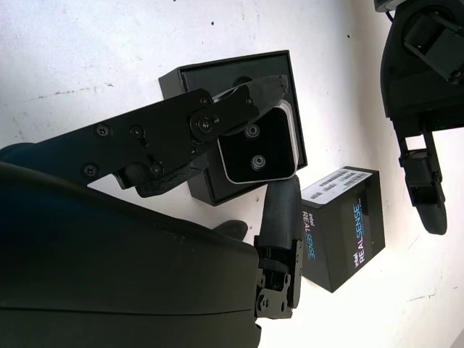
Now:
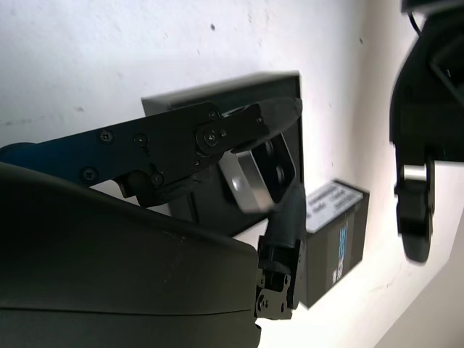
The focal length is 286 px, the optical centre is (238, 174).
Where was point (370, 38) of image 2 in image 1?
[357, 34]
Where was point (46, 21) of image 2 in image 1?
[86, 18]
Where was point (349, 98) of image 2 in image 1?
[344, 86]
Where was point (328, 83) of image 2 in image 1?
[321, 71]
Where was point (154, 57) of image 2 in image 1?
[167, 46]
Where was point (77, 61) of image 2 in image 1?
[108, 48]
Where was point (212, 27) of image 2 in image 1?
[212, 23]
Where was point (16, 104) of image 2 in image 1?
[63, 78]
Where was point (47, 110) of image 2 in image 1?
[85, 84]
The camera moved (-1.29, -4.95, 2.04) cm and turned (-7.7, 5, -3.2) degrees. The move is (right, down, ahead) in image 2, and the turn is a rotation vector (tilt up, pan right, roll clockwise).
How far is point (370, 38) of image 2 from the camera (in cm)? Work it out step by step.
Same point in image 1: (357, 34)
Lens distortion: small
Without the rotation = (357, 34) rotated by (7.7, -5, 3.2) degrees = (345, -5)
Disparity in y = -5 - 38 = -43 px
Pixels from centre = -5 - 174 = -179 px
Depth = (focal length * move down - pixels from centre * move ahead) / disparity = (286 * (-4.95) - (-179) * 2.04) / (-43) = (-1415.7 - (-365.16)) / (-43) = -1050.54 / (-43) = 24.4 cm
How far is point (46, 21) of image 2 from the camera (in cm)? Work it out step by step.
Same point in image 1: (86, 18)
Lens distortion: small
Without the rotation = (86, 18) rotated by (7.7, -5, 3.2) degrees = (47, -58)
Disparity in y = -58 - 21 = -79 px
Pixels from centre = -58 - 174 = -232 px
Depth = (focal length * move down - pixels from centre * move ahead) / disparity = (286 * (-4.95) - (-232) * 2.04) / (-79) = (-1415.7 - (-473.28)) / (-79) = -942.42 / (-79) = 11.9 cm
